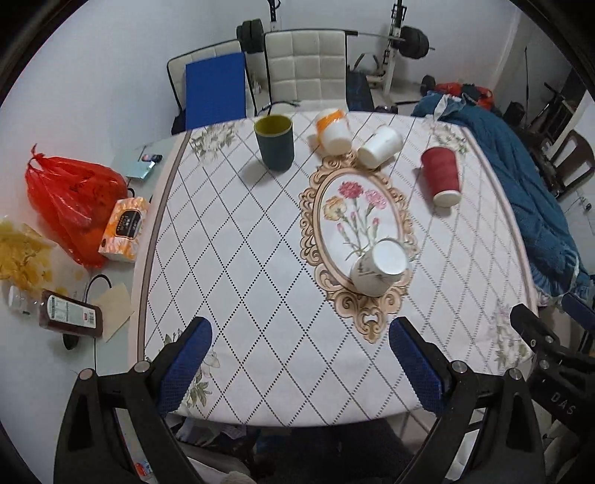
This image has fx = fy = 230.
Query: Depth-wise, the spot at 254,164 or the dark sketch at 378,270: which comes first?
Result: That's the dark sketch at 378,270.
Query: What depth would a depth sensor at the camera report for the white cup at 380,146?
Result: Maybe 40.3 cm.
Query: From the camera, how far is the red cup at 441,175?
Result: Depth: 36.7 cm.
